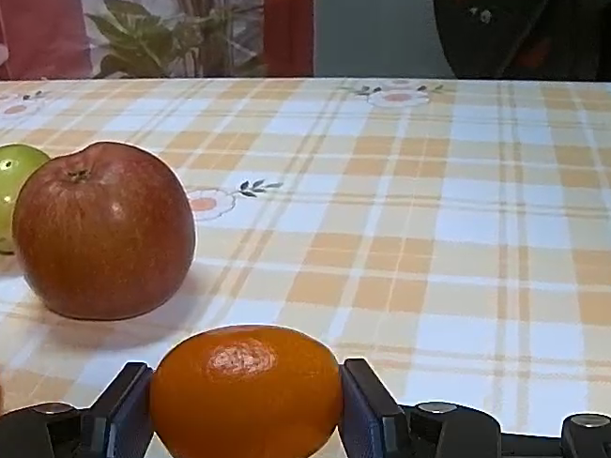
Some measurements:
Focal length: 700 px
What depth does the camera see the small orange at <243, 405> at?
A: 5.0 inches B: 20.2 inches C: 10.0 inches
A
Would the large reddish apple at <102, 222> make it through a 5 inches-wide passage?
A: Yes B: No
A
